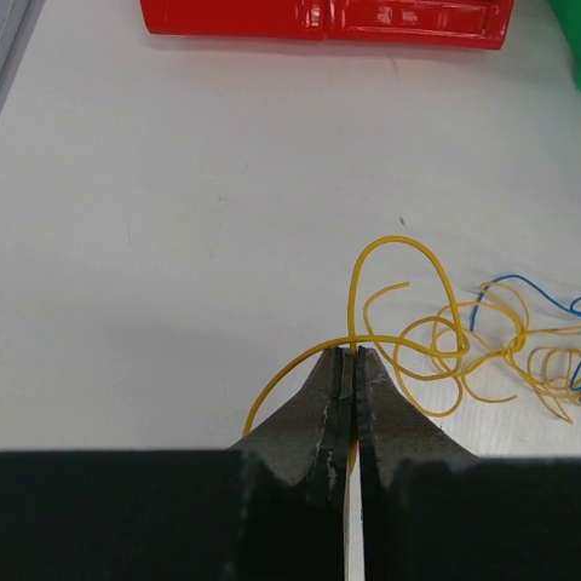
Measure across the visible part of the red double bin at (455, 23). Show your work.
Actual size ≈ 24.8 cm
Edges: (147, 24), (507, 24)
Apparent size = 507 − 147 = 360 px
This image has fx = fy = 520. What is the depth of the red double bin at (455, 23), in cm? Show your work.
Depth = focal length × actual size / apparent size = 520 × 24.8 / 360 = 35.8 cm
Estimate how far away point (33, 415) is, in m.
0.34
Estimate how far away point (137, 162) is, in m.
0.38
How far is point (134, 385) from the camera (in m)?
0.35
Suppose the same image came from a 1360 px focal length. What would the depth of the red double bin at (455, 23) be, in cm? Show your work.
Depth = focal length × actual size / apparent size = 1360 × 24.8 / 360 = 93.7 cm
